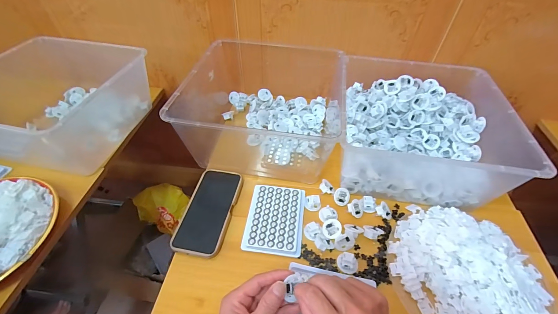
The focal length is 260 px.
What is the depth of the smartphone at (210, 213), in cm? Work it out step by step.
Opposite edges: (223, 171), (191, 254)
True size across the view ~ 16.3 cm
Apparent size = sqrt((223 - 191)**2 + (254 - 171)**2) = 89 px
Distance = focal length * true size / apparent size = 260 * 16.3 / 89 = 47.6 cm
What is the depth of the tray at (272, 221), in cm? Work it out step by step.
Opposite edges: (279, 186), (270, 254)
True size across the view ~ 12.2 cm
Apparent size = sqrt((279 - 270)**2 + (254 - 186)**2) = 69 px
Distance = focal length * true size / apparent size = 260 * 12.2 / 69 = 46.0 cm
